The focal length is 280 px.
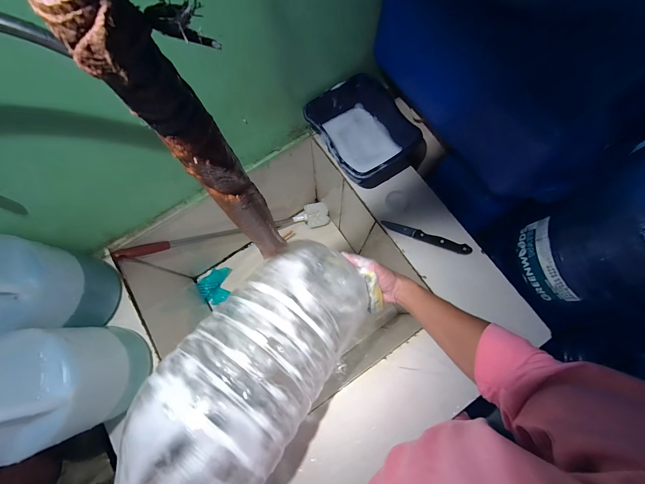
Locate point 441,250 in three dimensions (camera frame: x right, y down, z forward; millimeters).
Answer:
(239, 16, 562)

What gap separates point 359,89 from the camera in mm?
595

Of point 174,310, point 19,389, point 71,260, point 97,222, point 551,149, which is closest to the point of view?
point 19,389

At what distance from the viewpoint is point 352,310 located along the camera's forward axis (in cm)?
54.0

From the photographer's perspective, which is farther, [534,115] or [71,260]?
[71,260]

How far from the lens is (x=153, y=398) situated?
298mm

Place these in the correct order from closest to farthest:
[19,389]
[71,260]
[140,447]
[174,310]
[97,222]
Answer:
[140,447], [19,389], [71,260], [97,222], [174,310]

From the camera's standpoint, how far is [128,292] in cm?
55.2

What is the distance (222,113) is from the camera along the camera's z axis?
469mm

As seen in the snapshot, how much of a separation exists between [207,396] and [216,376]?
0.064 feet

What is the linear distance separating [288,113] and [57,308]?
1.672ft

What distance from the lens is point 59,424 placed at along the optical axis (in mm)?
335

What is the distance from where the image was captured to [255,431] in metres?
0.301

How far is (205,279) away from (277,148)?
20.00 inches

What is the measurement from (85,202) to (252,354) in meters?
0.419

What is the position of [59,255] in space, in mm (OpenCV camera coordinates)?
(-410, 21, 436)

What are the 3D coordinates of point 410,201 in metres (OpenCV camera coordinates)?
(0.183, -0.083, 0.579)

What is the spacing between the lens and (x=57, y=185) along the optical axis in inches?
17.20

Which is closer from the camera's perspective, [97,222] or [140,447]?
[140,447]

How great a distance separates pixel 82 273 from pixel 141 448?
0.316 metres

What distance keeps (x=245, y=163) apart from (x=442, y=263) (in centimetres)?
46.2

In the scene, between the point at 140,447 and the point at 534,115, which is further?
the point at 534,115

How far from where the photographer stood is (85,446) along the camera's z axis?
53.3 centimetres
